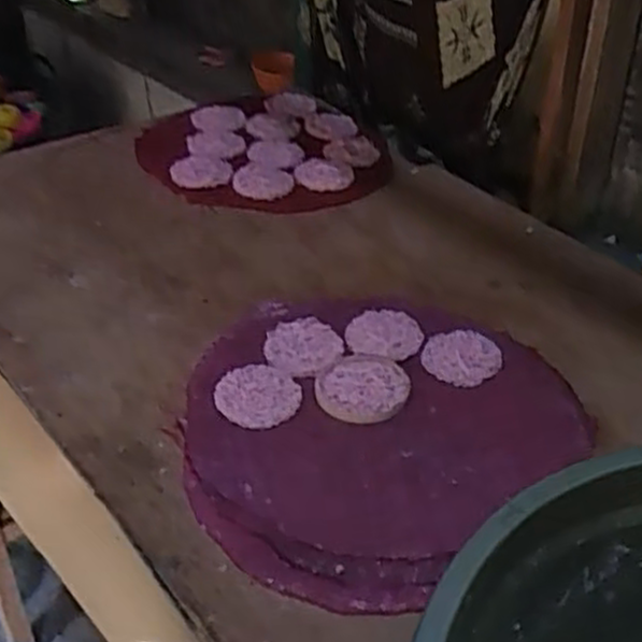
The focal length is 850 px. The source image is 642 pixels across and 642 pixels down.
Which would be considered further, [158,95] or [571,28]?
[158,95]

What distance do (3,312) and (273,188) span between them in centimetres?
38.4

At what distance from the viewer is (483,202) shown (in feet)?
3.723

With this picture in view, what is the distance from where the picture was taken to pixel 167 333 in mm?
872

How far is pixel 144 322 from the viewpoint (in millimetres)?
896

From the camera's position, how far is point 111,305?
3.016 feet

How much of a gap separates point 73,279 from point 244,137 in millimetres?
391

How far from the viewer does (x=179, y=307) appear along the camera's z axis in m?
0.912

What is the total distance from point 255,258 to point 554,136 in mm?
490

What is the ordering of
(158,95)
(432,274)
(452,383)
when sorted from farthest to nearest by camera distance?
(158,95) → (432,274) → (452,383)

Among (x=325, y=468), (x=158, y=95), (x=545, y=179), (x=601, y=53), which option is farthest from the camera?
(x=158, y=95)

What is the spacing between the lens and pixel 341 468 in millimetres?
704

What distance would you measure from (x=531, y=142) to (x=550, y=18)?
0.198m

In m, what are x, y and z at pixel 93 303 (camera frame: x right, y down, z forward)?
(-0.241, -0.018, 0.917)

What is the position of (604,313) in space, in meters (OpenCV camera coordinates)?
(0.307, -0.008, 0.907)

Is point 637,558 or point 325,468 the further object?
point 325,468

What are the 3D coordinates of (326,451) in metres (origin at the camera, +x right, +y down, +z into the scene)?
(0.005, 0.112, 0.727)

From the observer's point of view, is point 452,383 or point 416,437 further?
point 452,383

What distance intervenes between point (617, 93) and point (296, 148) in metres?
0.441

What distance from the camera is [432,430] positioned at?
750 mm

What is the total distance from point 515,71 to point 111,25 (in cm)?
113.8

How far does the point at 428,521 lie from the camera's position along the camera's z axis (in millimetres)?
655

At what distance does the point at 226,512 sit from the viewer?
2.203 feet
